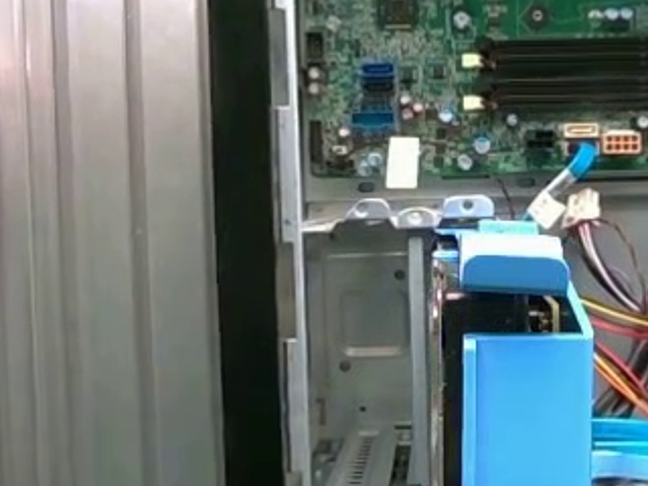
- Compute the norm of the vector from the spot at pixel (634, 175) to the spot at pixel (5, 102). (in cm) Format: JSON
- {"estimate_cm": 33.6}
- Work out how far the spot at pixel (195, 13) is from the camera's viewpoint. (in cm) Format: JSON
- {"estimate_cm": 43.5}
- What distance separates the spot at pixel (634, 175) from the camera in cm? Format: JSON
- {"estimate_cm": 39.3}
- what is distance of the spot at pixel (624, 355) to the camera
(in cm) Format: JSON
- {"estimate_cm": 35.5}
- What is the distance between the camera and the spot at pixel (104, 1) in cm? Format: JSON
- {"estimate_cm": 44.2}
- Give an estimate of the distance between the spot at pixel (195, 13) and the spot at pixel (624, 355). (in cm) Format: JSON
- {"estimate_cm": 28.1}
- Find the depth of the spot at pixel (5, 102). (in cm) Format: JSON
- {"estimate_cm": 45.4}
